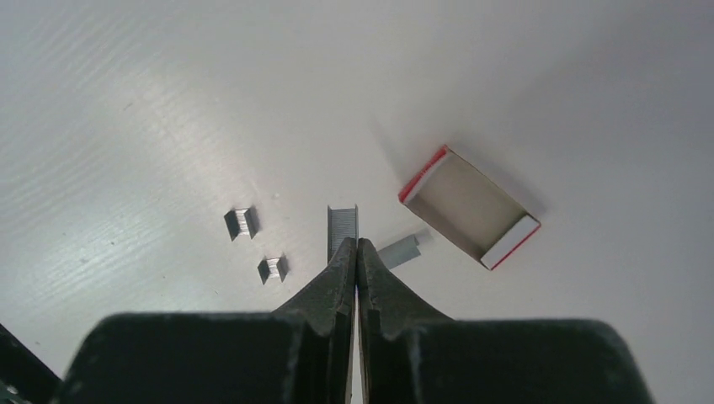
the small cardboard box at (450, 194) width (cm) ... 3.9
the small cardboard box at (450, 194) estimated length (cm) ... 6.9
